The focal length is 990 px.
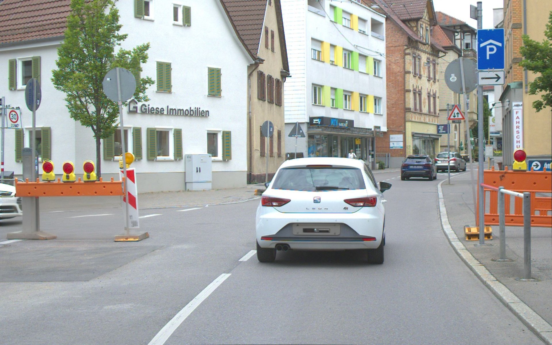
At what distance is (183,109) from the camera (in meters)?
37.6

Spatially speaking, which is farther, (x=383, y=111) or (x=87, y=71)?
(x=383, y=111)

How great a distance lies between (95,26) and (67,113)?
435 cm

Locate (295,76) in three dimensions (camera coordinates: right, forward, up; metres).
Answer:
(1.19, 54.43, 5.10)

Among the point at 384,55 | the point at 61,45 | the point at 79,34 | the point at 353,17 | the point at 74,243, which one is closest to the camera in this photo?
the point at 74,243

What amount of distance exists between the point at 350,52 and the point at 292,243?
59.2 m

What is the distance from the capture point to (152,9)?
36106 millimetres

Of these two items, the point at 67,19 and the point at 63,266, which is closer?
the point at 63,266

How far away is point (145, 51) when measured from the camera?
35906 millimetres

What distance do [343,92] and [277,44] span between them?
67.0ft

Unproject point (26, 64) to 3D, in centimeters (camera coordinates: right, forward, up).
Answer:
(-888, 3532, 373)

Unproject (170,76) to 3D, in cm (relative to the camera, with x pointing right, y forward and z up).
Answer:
(-388, 3695, 345)

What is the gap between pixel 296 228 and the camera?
12454 millimetres

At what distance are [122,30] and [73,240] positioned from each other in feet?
51.2

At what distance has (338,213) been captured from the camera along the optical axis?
1242 centimetres

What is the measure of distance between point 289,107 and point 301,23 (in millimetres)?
12665

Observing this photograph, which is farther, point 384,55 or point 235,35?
point 384,55

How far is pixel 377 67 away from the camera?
77045 millimetres

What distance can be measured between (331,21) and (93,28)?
3805cm

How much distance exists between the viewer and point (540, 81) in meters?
41.9

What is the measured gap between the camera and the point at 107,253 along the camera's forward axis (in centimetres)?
1517

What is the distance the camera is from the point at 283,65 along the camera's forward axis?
51.6 metres

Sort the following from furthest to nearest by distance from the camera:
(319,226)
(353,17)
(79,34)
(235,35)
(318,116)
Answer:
(353,17), (318,116), (235,35), (79,34), (319,226)
